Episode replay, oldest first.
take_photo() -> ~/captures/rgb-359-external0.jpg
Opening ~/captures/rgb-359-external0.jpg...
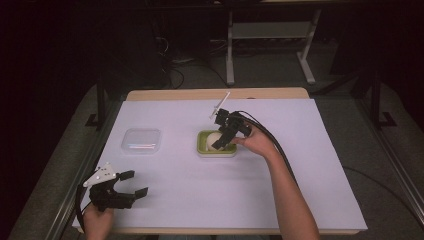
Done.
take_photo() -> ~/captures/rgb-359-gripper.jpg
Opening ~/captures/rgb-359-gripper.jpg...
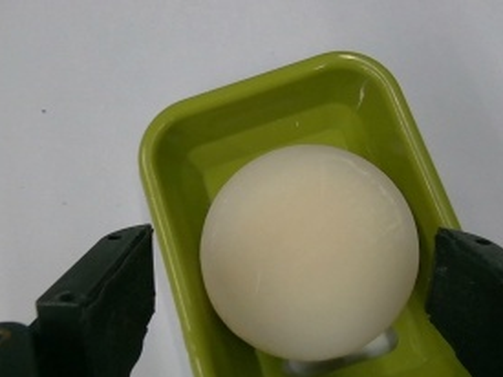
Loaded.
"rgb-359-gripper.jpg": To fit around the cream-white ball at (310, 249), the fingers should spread 0.067 m.
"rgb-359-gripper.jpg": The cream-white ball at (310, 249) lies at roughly 0.116 m from the camera.
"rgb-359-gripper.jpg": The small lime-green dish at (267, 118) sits 0.148 m from the camera.
